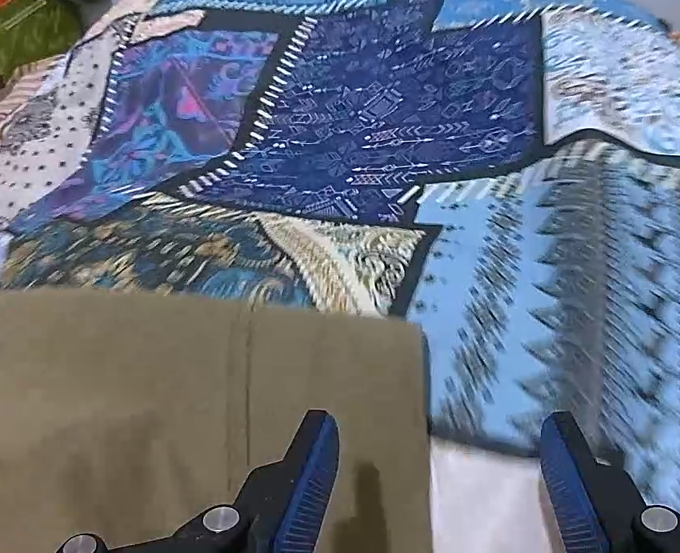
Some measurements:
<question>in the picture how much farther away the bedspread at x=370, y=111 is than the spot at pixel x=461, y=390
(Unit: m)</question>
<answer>From the camera, the bedspread at x=370, y=111 is more distant than the spot at pixel x=461, y=390 by 0.158 m.</answer>
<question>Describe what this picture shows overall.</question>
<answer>A patchwork cloth made of many differently printed pieces is spread out across the view. A plain brown or olive fabric item with a seam lies over part of it at the lower left. Two black and blue gripper fingers reach in from the bottom edge.</answer>
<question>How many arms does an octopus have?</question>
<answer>An octopus has eight arms.</answer>
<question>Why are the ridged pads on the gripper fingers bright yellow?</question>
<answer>The ridged pads aren't yellow; they are blue.</answer>
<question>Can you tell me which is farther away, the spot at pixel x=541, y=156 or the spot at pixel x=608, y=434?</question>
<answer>For the spot at pixel x=541, y=156 versus the spot at pixel x=608, y=434, the deeper object is the spot at pixel x=541, y=156.</answer>
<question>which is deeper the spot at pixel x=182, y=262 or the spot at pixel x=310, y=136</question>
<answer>Of the spot at pixel x=182, y=262 and the spot at pixel x=310, y=136, the more remote from the camera is the spot at pixel x=310, y=136.</answer>
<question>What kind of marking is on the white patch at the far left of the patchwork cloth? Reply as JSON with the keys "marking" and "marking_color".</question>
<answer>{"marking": "small dots", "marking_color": "dark"}</answer>
